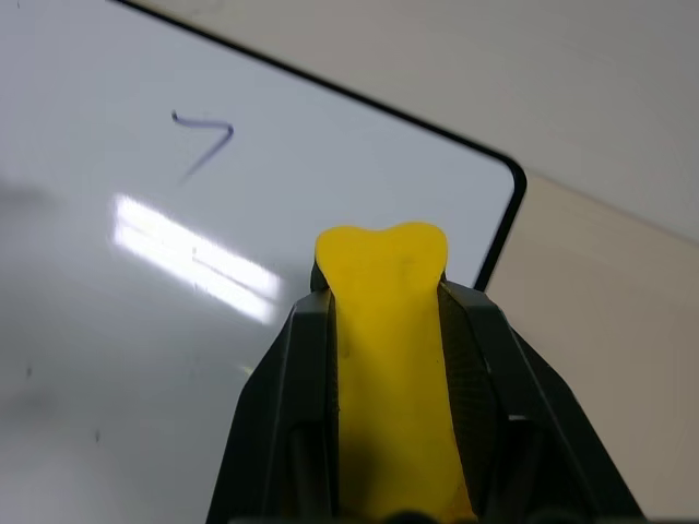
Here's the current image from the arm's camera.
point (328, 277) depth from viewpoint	0.101 metres
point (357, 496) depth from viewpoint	0.085 metres
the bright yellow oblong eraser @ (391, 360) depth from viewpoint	0.094 metres
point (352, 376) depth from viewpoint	0.094 metres
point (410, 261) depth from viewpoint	0.103 metres
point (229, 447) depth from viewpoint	0.060 metres
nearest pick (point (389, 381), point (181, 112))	point (389, 381)
